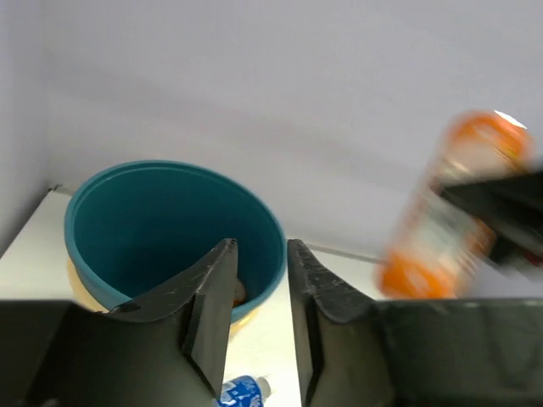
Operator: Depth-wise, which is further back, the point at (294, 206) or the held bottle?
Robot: the point at (294, 206)
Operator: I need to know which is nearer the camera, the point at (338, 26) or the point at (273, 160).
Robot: the point at (338, 26)
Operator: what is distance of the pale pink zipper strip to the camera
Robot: I'd need a view that shows the pale pink zipper strip, and this one doesn't.
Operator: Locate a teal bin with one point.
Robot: (144, 220)
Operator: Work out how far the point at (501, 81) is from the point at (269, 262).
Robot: 0.629m
